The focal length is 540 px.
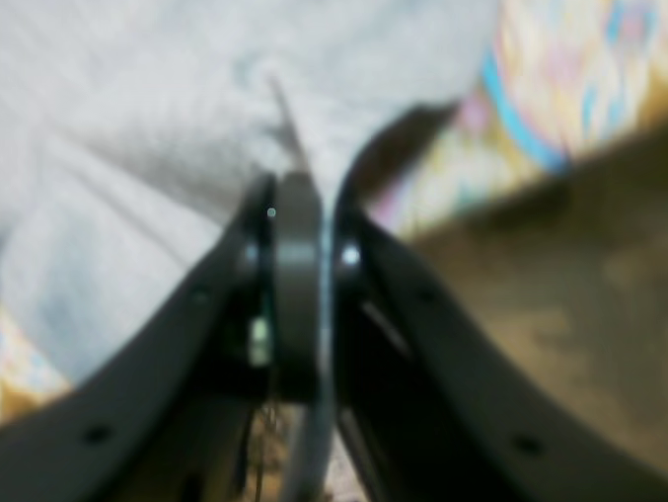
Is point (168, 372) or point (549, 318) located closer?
point (168, 372)

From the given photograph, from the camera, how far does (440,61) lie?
0.569 ft

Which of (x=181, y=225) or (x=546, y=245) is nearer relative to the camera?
(x=181, y=225)

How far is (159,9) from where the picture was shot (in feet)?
0.607

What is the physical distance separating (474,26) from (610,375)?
2.749ft

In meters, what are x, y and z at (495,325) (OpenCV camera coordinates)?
(0.260, 0.120, 0.889)

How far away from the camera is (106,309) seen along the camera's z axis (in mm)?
195

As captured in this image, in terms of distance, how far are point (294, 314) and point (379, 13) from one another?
0.121 m

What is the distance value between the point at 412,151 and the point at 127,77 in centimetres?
10.2

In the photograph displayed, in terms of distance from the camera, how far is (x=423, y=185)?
0.178m

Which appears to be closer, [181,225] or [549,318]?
[181,225]

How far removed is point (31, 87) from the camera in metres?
0.196

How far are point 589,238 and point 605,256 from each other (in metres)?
0.036

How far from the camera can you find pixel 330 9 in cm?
17.6

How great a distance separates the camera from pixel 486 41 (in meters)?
0.171

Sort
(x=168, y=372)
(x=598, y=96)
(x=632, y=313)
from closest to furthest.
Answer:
(x=168, y=372) < (x=598, y=96) < (x=632, y=313)

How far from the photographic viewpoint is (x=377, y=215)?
0.591 feet

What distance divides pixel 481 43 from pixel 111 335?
16.2 centimetres

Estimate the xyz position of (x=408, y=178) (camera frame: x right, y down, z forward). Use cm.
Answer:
(2.4, -2.4, 17.8)

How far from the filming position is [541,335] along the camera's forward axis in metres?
0.878

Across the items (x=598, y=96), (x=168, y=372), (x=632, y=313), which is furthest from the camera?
(x=632, y=313)

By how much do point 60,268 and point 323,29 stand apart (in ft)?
0.418

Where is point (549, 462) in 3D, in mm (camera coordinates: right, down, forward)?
(22, 21, 56)
